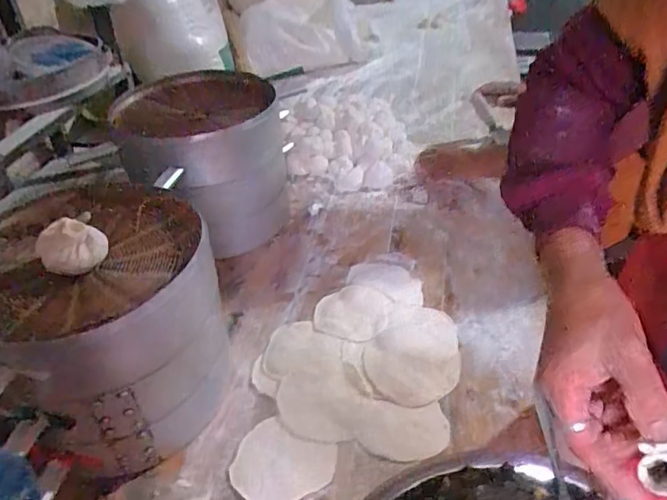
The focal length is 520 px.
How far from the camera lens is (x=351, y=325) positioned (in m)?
0.778

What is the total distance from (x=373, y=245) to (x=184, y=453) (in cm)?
51.3

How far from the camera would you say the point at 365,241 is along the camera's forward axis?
1.002 metres

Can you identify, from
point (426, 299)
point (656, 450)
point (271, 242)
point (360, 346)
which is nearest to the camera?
point (656, 450)

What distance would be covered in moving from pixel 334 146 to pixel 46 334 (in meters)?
0.815

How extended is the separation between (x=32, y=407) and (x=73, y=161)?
0.777m

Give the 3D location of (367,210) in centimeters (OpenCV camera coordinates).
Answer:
(7.0, -8.1, 107.1)

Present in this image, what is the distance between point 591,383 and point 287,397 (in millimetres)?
448

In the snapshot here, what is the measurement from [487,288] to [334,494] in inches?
18.36

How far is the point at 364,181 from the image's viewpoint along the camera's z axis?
1142 mm

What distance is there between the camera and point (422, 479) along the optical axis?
1.428ft

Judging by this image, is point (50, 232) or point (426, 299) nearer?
point (50, 232)

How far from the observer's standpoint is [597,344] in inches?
12.95

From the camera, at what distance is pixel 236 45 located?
86.49 inches

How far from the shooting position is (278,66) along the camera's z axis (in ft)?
6.570

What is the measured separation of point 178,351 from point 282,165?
2.134 ft

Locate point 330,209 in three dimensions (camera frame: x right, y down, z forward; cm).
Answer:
(-0.6, -8.4, 108.4)

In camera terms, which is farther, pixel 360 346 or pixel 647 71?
pixel 360 346

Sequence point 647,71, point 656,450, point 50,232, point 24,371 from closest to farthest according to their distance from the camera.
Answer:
point 656,450, point 647,71, point 24,371, point 50,232

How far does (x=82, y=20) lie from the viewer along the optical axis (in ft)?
3.359

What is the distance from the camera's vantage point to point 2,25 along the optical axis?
0.981 metres

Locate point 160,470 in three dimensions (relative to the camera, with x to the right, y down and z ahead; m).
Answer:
(-0.211, 0.269, 0.635)

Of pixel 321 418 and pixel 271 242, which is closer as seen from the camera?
pixel 321 418
